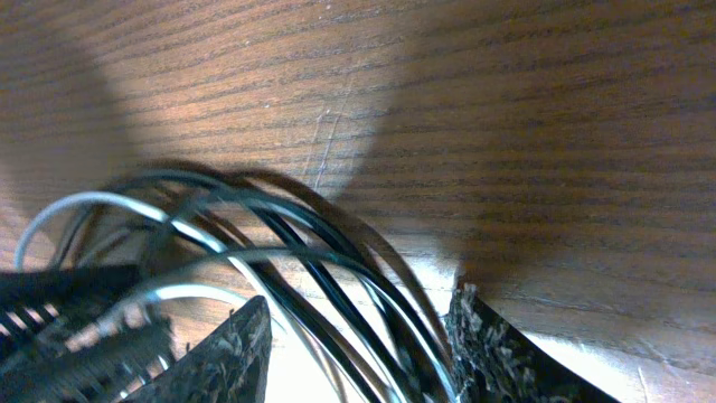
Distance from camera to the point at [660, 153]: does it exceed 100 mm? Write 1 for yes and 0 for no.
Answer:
0
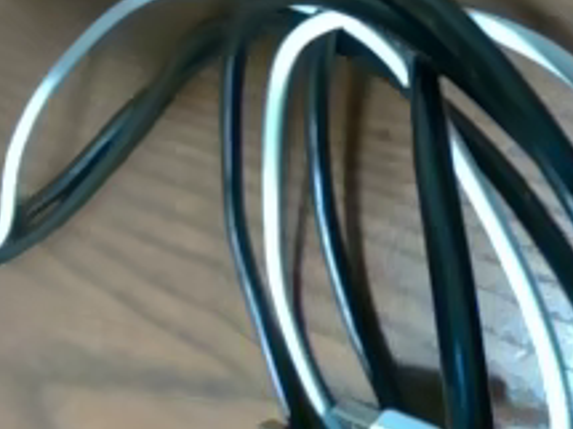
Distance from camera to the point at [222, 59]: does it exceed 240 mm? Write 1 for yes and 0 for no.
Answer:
0
